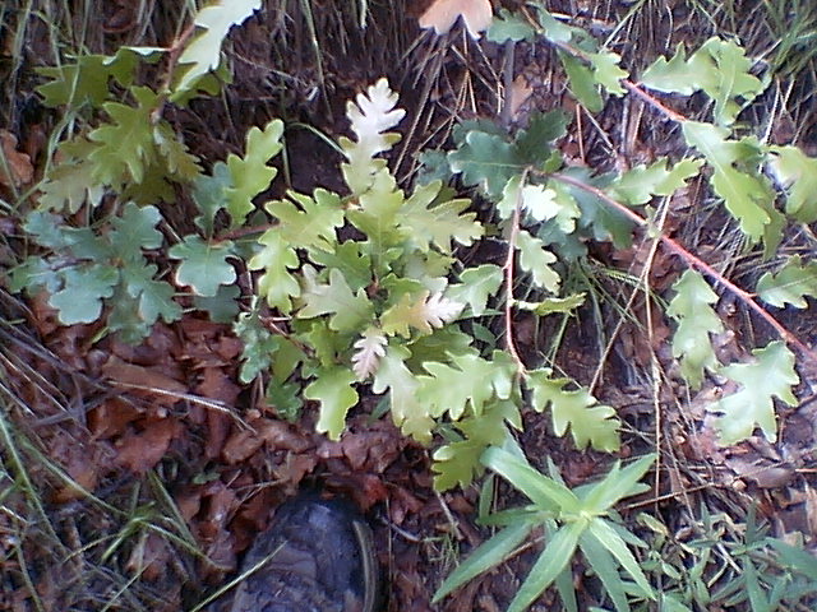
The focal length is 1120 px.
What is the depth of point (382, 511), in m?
0.981
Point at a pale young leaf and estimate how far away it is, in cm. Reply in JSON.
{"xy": [369, 134], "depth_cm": 77.8}
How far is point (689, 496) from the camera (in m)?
0.935
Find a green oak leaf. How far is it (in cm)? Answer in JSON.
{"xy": [733, 179], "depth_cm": 76.6}
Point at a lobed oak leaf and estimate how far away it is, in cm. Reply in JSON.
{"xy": [695, 327], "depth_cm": 79.3}
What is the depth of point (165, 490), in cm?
92.0
